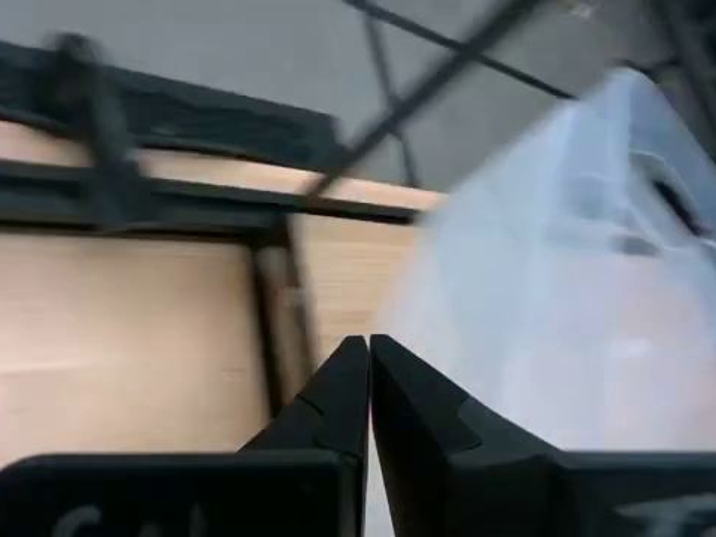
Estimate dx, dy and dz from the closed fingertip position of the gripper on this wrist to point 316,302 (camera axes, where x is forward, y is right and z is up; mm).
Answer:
(82, -19, 7)

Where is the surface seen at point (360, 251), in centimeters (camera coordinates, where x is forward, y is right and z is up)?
(22.1, 0.0, 0.8)

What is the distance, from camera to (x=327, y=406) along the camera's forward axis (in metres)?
0.071

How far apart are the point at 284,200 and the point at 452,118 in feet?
6.221

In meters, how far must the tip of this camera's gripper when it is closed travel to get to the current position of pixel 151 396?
0.110

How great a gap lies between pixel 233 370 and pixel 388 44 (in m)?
1.867

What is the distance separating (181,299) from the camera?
19.9cm

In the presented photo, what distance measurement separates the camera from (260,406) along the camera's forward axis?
20.6cm

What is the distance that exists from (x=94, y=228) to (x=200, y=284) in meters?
0.048

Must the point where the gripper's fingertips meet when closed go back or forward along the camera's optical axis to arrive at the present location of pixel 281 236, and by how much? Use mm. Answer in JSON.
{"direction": "forward", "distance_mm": 99}

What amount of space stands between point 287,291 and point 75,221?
0.087 metres

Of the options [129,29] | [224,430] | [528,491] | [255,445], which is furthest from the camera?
[129,29]

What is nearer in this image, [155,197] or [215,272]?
[155,197]

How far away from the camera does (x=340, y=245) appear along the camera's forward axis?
0.214 metres

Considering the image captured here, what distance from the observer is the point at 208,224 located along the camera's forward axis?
0.198 m

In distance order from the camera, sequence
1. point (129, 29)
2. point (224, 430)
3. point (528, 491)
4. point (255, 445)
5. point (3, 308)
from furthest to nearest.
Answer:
point (129, 29)
point (224, 430)
point (3, 308)
point (255, 445)
point (528, 491)

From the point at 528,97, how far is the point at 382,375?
272.2 centimetres

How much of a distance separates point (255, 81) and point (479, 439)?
1427 millimetres

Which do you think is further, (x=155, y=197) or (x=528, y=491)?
(x=155, y=197)

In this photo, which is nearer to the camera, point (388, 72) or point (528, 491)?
point (528, 491)

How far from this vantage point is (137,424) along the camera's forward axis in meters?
0.172

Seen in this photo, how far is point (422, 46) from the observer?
2.003m

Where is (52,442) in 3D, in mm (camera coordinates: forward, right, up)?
(154, -103, -59)

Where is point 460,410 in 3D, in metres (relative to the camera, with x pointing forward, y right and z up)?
(0.070, 0.014, -0.020)

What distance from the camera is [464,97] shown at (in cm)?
210.0

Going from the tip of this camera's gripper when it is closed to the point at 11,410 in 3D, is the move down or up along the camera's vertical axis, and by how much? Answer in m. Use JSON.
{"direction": "down", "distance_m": 0.027}

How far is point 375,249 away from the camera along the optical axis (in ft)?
0.751
